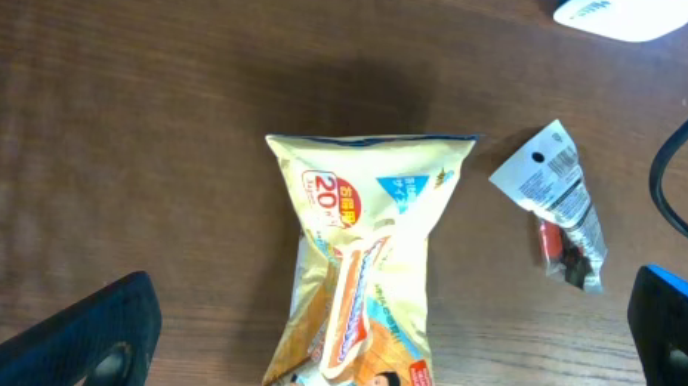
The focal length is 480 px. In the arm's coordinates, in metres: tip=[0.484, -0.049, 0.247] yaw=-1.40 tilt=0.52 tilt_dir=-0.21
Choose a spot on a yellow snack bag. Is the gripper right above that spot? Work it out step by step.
Yellow snack bag: pixel (372, 184)
Where the gripper would land: (329, 192)
Error right in the picture ~ 0.025 m
Error up in the picture ~ 0.005 m
Picture right, in the arm's axes = (cos(yaw), sin(yaw)) = (cos(-1.40), sin(-1.40)) = (0.170, -0.985)
Picture up, in the arm's axes = (-sin(yaw), cos(yaw)) = (0.985, 0.170)
Move = error right * picture right + error up * picture up = 0.025 * (0.170, -0.985) + 0.005 * (0.985, 0.170) = (0.009, -0.024) m
Target = tip + move = (0.484, -0.049) + (0.009, -0.024) = (0.493, -0.073) m
Distance to move = sqrt(0.009**2 + (-0.024)**2) = 0.026 m
Lined up (within 0.02 m)? 0.026 >= 0.02, so no
